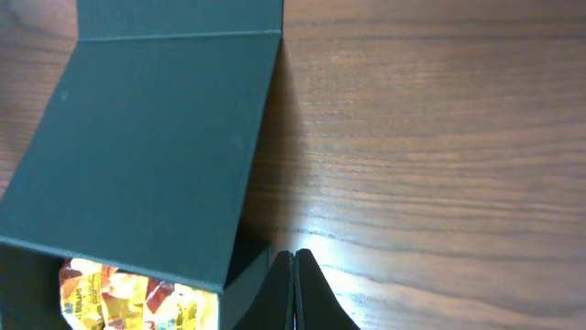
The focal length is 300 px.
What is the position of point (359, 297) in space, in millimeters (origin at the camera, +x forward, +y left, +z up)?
(229, -53, -104)

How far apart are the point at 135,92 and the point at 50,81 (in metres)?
0.13

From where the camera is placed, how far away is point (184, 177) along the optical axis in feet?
0.62

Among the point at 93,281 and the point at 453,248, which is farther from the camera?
the point at 93,281

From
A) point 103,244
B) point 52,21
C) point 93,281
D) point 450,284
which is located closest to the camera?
point 103,244

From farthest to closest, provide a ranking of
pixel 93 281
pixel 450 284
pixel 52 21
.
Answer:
pixel 52 21 → pixel 93 281 → pixel 450 284

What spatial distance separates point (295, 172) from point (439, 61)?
0.12 m

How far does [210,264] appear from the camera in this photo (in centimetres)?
16.9

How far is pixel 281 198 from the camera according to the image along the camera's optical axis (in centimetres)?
23.7

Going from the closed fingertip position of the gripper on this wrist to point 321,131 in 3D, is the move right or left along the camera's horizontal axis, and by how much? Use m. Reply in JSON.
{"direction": "right", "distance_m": 0.024}

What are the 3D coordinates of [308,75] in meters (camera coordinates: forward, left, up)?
(0.219, -0.013, 0.065)

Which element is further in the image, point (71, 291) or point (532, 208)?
point (71, 291)

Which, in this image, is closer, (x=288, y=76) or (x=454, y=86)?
(x=454, y=86)

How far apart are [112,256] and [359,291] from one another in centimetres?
17.5

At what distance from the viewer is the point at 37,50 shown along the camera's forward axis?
29.0 cm

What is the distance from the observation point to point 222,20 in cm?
23.2

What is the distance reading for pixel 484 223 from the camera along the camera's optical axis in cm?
19.8

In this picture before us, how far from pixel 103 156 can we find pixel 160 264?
0.312ft

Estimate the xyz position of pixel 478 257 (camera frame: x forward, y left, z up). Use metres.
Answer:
(0.201, -0.129, -0.064)

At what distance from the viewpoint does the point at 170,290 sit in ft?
0.78

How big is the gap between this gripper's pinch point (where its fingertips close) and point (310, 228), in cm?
14.0

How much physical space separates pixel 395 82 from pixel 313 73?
5.8cm

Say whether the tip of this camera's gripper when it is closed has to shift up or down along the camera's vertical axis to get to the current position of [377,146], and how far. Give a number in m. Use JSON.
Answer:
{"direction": "up", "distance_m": 0.047}

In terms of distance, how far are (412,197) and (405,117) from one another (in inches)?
2.21

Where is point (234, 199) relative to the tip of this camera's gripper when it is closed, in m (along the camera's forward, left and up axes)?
(0.085, 0.033, 0.013)

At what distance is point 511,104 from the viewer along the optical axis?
7.28 inches

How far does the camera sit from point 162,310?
242 millimetres
